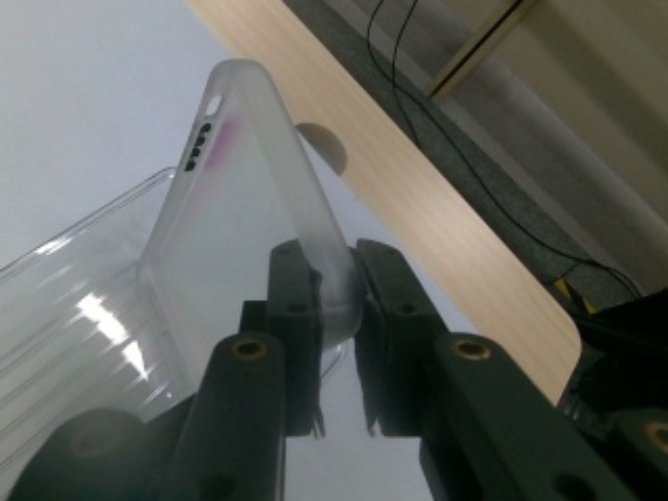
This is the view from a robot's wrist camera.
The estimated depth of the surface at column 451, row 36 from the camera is 1392mm.
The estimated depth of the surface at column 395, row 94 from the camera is 1513mm.
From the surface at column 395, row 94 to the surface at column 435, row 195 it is 1240mm.
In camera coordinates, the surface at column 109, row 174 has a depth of 232mm.
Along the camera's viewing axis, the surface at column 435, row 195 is 370mm out.
